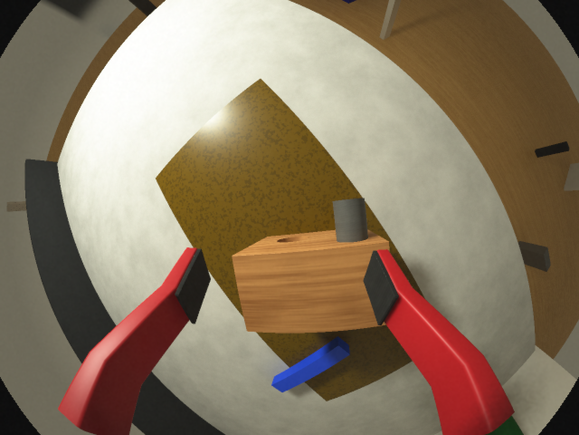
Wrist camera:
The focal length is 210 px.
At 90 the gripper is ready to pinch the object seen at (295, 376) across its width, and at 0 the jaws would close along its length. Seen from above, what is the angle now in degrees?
47°.
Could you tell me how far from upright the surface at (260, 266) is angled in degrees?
90°.
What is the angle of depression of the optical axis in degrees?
80°.
